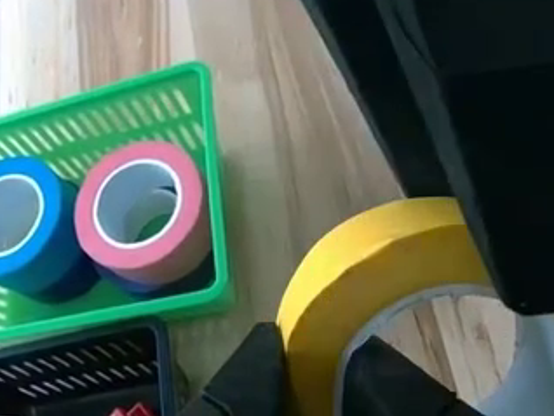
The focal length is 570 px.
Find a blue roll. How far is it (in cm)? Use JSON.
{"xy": [13, 230], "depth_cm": 26.7}
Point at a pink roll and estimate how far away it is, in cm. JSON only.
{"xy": [143, 183], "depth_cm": 26.4}
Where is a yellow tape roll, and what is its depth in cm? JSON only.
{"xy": [399, 251], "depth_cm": 8.5}
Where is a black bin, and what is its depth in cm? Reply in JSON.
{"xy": [20, 399], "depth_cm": 27.0}
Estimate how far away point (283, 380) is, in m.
0.089
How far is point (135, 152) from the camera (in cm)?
25.1
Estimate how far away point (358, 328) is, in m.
0.091
